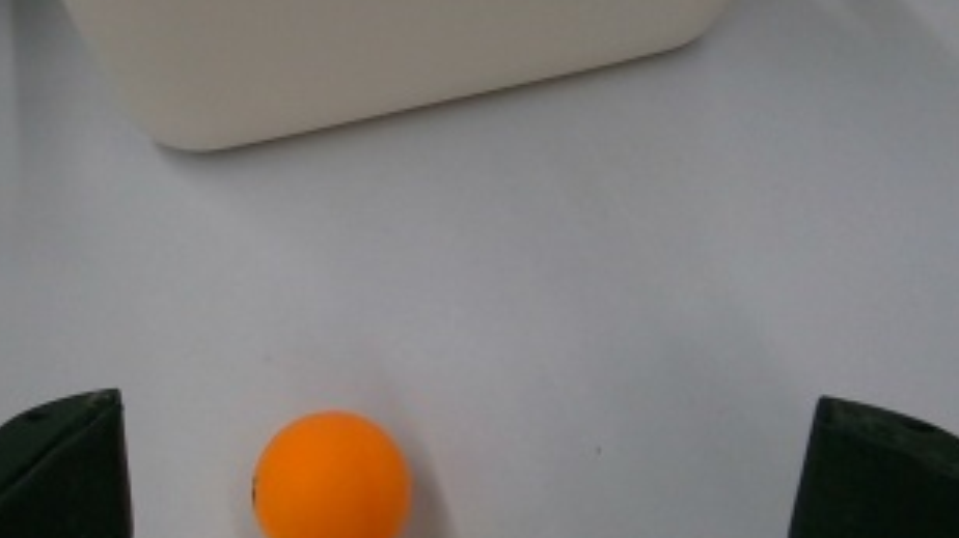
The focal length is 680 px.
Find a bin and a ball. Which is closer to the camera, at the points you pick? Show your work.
Bin: pixel (384, 51), depth ≈ 22.5 cm
Ball: pixel (331, 486), depth ≈ 15.9 cm
Compare the depths: 15.9 < 22.5
Answer: ball
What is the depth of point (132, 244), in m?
0.24
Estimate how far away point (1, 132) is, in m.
0.26
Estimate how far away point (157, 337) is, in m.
0.22
